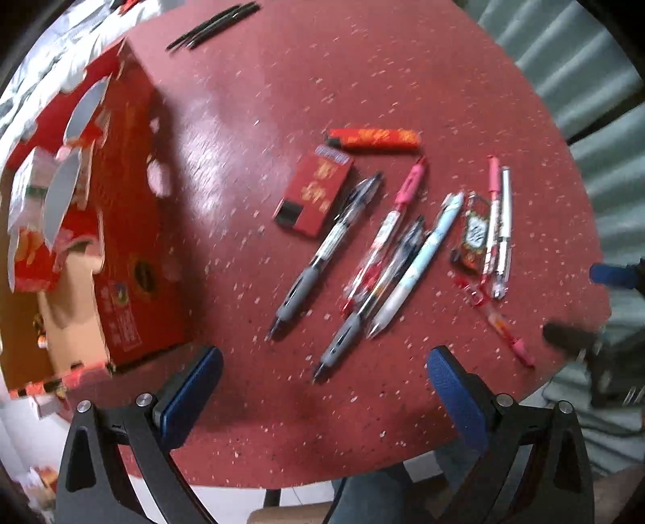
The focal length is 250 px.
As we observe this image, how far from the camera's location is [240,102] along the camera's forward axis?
0.183m

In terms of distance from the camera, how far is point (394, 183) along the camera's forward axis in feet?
0.595

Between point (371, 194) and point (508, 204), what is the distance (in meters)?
0.140

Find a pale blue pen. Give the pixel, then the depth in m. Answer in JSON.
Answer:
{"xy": [419, 258], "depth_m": 0.172}

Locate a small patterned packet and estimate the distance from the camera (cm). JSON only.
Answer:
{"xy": [471, 238], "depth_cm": 17.7}

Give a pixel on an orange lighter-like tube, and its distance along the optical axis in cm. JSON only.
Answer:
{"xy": [372, 139], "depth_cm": 17.5}

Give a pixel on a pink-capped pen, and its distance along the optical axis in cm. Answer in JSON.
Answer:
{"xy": [386, 225], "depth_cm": 17.4}

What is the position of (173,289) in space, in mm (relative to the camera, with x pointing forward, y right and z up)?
(169, -118, -14)

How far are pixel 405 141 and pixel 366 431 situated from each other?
0.239 meters

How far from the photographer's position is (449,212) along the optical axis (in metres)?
0.176

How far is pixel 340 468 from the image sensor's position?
161mm

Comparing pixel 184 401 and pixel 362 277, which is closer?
pixel 184 401

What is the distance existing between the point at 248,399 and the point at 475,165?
284mm

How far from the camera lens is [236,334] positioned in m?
0.169

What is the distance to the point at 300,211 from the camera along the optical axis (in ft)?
0.565

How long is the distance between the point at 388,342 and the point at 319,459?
0.117m

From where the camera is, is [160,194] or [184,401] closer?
[184,401]

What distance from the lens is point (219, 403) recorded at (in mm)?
163

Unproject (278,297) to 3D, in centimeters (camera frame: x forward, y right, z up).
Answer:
(17.3, -3.1, -1.8)

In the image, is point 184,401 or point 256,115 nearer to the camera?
point 184,401

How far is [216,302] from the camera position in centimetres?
17.1

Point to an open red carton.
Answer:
[120, 225]

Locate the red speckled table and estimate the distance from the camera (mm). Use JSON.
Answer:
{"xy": [363, 72], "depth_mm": 187}
